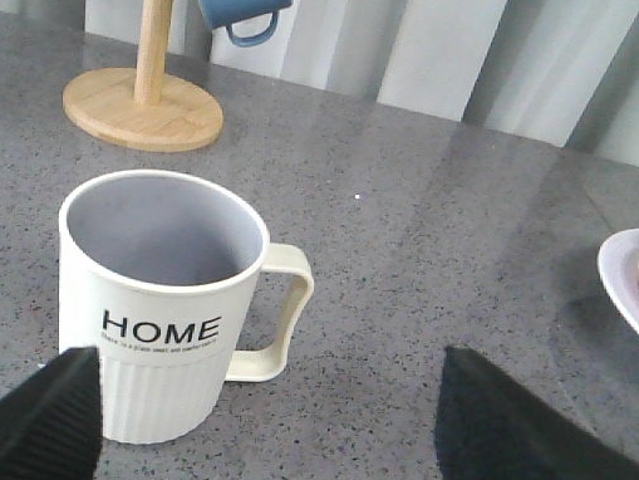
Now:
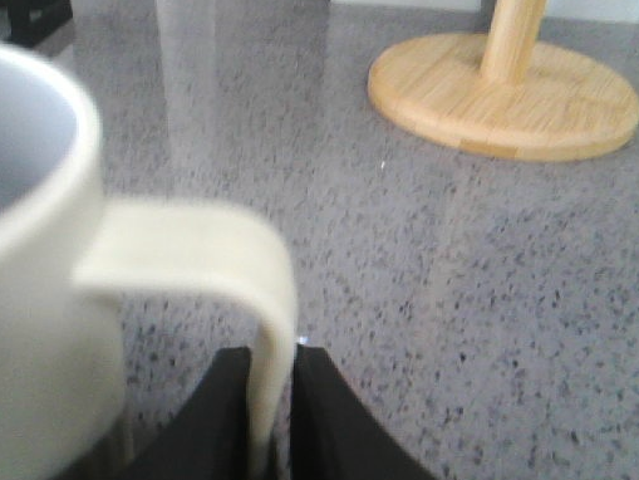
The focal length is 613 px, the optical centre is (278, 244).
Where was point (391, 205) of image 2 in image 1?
[36, 161]
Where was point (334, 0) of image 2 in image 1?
[85, 30]
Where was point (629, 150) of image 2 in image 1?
[198, 150]
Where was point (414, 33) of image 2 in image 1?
[123, 63]
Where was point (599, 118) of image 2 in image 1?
[182, 131]
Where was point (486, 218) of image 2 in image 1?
[87, 173]
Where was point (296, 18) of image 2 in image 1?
[45, 39]
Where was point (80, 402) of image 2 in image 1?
out of view
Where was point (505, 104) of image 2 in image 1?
[134, 116]
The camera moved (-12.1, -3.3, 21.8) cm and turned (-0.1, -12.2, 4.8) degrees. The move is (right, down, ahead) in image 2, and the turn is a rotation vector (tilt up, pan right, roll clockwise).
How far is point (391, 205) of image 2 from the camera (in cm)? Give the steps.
Match in image 1: (36, 161)
Lens distortion: small
With the camera's turn undone = (36, 161) rotated by (0.1, 12.2, -4.8) degrees = (171, 179)
Shift in x = 171 - 391 = -220 px
Pixels from centre = 171 - 278 = -107 px
Depth = (focal length * move right - pixels from centre * move ahead) / shift = (613 * (-12.1) - (-107) * 21.8) / (-220) = (-7417.3 - (-2332.6)) / (-220) = -5084.7 / (-220) = 23.1 cm
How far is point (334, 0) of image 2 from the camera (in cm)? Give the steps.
Match in image 1: (85, 30)
Lens distortion: small
With the camera's turn undone = (85, 30) rotated by (0.1, 12.2, -4.8) degrees = (205, 49)
Shift in x = 205 - 334 = -129 px
Pixels from centre = 205 - 278 = -73 px
Depth = (focal length * move right - pixels from centre * move ahead) / shift = (613 * (-12.1) - (-73) * 21.8) / (-129) = (-7417.3 - (-1591.4)) / (-129) = -5825.9 / (-129) = 45.2 cm
